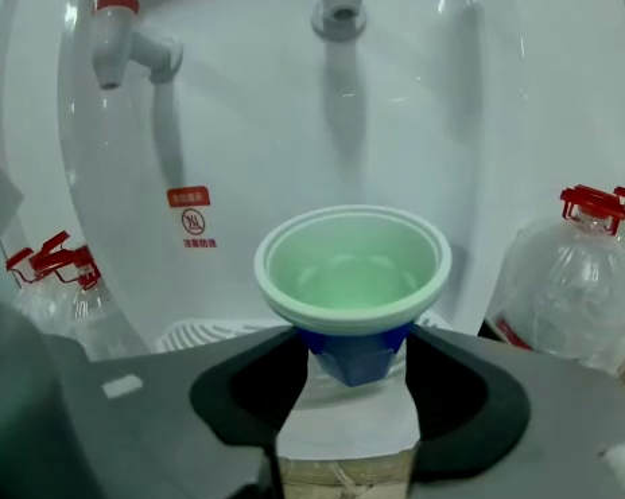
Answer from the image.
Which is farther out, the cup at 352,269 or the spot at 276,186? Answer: It's the spot at 276,186.
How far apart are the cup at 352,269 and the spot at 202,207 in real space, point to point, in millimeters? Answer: ~102 millimeters
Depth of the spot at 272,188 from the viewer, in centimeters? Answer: Estimated at 11.7 centimeters.
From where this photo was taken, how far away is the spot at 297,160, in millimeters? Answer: I'd say 108 millimeters.
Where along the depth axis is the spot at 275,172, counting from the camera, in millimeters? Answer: Around 112 millimeters.
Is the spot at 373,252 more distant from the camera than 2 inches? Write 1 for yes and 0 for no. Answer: 1
